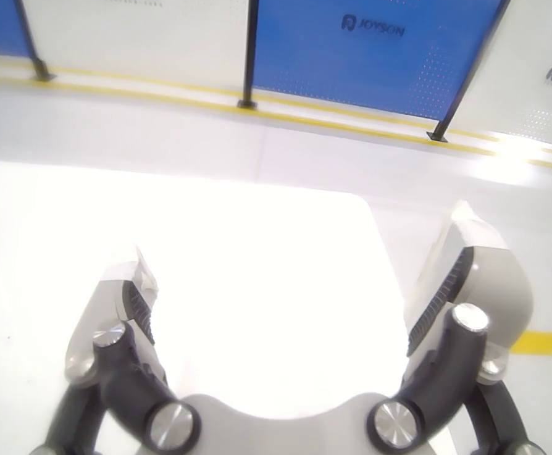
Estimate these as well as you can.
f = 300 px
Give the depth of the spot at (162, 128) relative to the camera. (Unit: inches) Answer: 68 in or so.
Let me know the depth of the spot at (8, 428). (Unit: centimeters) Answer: About 22 cm from the camera.
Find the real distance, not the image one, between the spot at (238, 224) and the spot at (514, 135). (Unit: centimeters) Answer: Straight line: 255 cm.
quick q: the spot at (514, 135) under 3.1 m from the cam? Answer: yes
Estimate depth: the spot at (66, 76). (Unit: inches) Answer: Estimated at 78 in.
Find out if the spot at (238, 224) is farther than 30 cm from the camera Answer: yes
